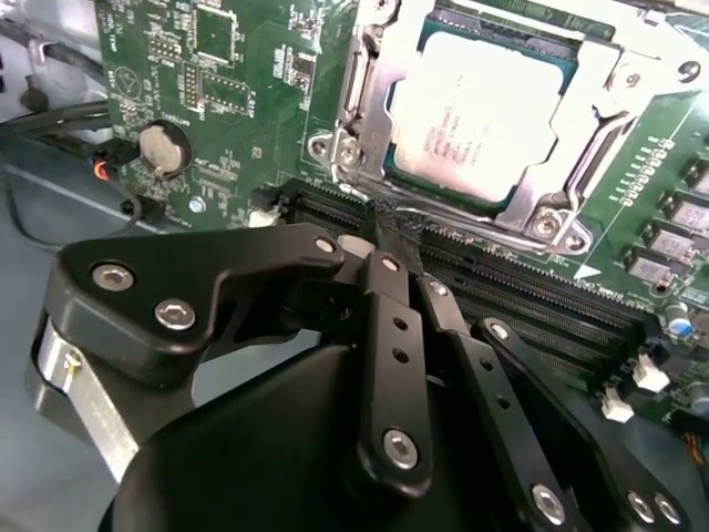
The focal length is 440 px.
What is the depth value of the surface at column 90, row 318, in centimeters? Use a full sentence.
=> The estimated depth of the surface at column 90, row 318 from the camera is 6.6 cm.
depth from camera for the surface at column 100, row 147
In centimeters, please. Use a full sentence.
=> The estimated depth of the surface at column 100, row 147 from the camera is 18.1 cm.
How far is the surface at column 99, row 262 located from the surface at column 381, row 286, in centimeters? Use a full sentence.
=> The distance from the surface at column 99, row 262 to the surface at column 381, row 286 is 6.0 cm.
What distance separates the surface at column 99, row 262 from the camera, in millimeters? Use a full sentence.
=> Measured from the camera, the surface at column 99, row 262 is 73 mm away.
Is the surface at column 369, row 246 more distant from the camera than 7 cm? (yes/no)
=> Yes.
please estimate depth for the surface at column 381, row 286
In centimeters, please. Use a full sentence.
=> Along the camera's viewing axis, the surface at column 381, row 286 is 10.7 cm out.
